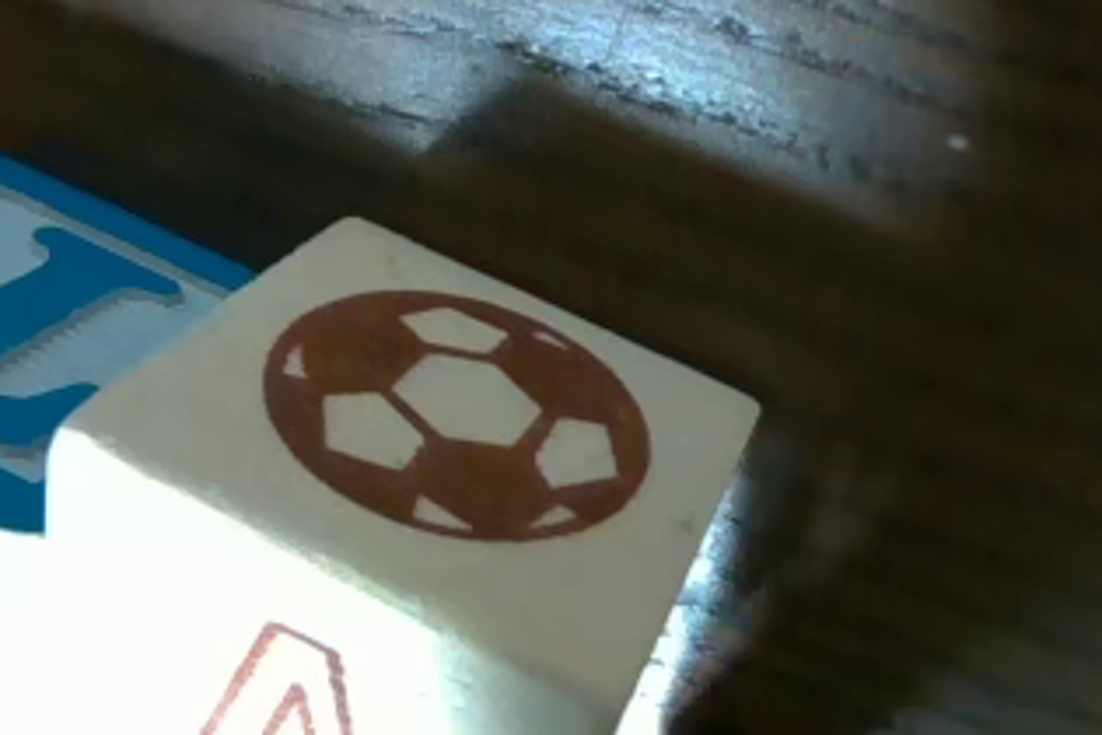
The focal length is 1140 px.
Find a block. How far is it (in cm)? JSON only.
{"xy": [390, 491], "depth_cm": 6.1}
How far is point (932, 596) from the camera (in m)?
0.08
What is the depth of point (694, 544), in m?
0.07
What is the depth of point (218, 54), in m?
0.07
